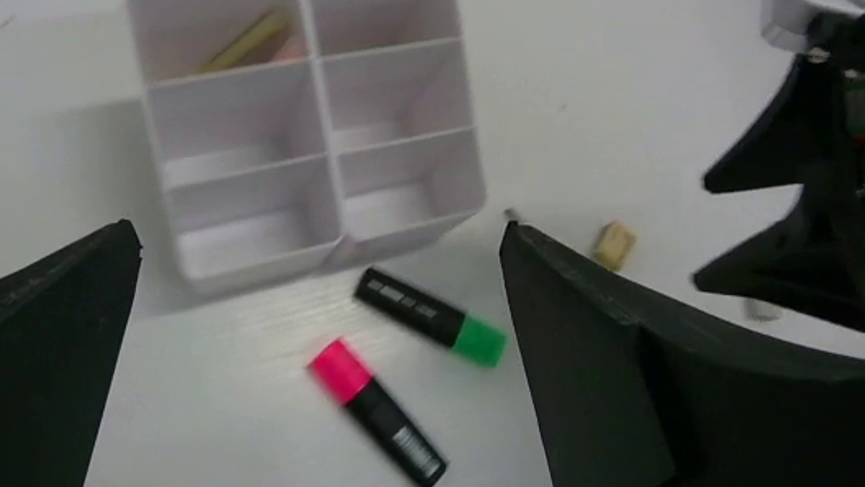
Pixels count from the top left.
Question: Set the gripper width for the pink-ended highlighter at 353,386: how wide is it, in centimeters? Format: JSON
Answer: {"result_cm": 2.5}

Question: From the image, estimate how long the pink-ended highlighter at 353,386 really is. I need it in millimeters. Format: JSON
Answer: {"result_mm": 105}

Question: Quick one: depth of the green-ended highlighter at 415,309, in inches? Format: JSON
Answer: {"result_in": 16.7}

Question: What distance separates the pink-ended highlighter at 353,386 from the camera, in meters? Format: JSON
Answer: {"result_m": 0.396}

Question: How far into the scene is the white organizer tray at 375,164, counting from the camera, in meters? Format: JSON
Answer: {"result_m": 0.409}

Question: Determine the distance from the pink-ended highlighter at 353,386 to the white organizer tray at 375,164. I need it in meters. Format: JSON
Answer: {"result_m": 0.138}

